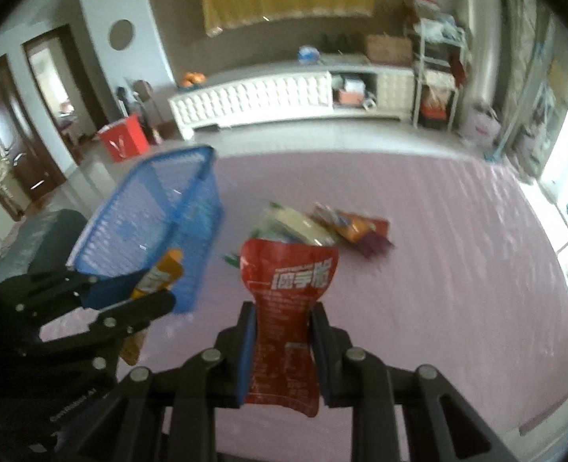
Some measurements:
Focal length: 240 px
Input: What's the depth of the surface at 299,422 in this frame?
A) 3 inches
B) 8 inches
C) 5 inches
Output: B
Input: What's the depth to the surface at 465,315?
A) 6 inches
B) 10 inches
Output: B
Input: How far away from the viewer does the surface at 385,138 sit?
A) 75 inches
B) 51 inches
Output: B
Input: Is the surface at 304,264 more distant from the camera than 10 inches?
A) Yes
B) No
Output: B
